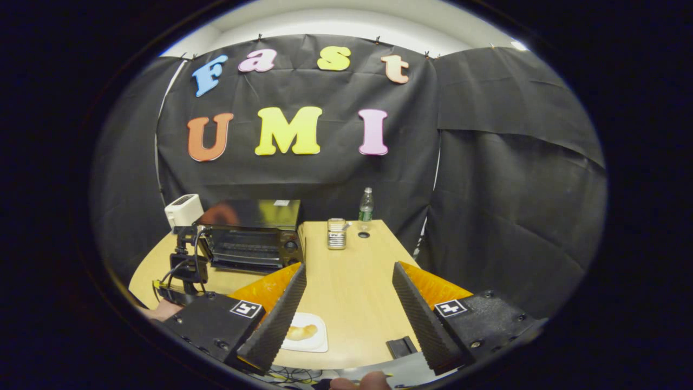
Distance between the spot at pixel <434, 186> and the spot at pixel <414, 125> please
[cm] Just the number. 47.0
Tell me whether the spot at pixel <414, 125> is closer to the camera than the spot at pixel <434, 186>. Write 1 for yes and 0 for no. 1
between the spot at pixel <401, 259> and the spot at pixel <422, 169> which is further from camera spot at pixel <422, 169>
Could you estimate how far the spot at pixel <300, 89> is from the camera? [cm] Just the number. 73.2
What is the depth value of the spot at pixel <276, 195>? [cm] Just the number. 87.5
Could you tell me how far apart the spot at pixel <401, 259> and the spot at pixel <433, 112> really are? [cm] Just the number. 101.6
